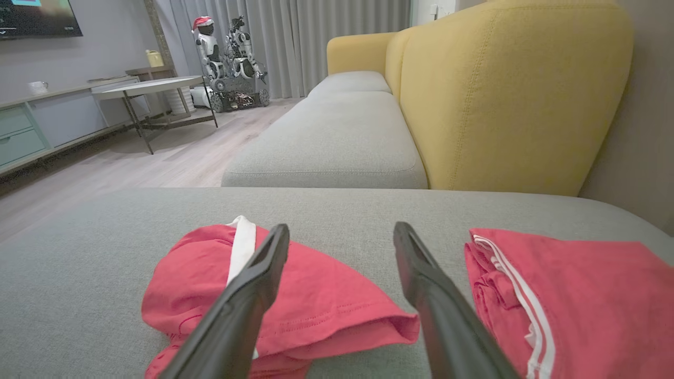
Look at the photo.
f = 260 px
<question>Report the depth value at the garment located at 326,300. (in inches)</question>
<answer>8.2 inches</answer>
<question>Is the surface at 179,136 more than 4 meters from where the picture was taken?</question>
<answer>No</answer>
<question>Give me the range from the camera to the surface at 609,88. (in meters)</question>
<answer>0.439 meters</answer>
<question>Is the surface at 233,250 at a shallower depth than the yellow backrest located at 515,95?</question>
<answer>Yes</answer>
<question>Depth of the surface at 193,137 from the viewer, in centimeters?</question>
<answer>226.8 centimeters</answer>
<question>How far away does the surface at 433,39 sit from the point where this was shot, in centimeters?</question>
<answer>74.2 centimeters</answer>
